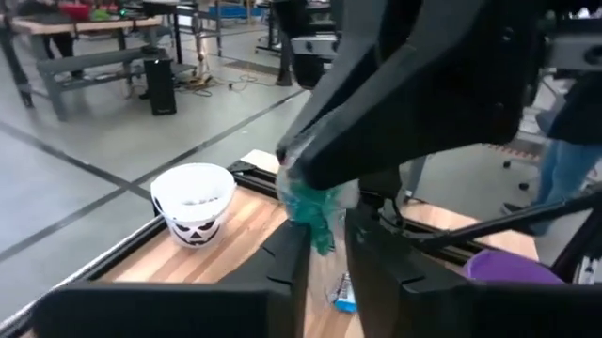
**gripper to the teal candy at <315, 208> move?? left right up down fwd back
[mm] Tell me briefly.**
Go 6 mm left, 13 mm up and 13 mm back.

